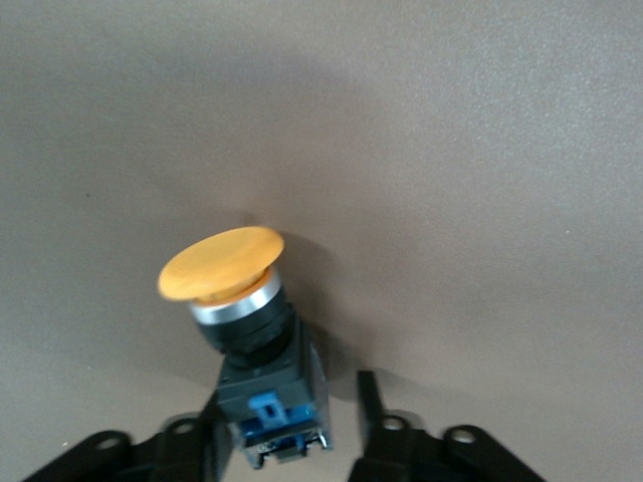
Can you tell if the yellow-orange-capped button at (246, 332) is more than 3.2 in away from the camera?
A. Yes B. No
A

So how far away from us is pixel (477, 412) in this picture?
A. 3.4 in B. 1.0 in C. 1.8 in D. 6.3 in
D

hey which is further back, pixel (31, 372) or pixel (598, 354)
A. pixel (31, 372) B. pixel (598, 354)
A

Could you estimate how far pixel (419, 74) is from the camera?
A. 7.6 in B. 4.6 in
B

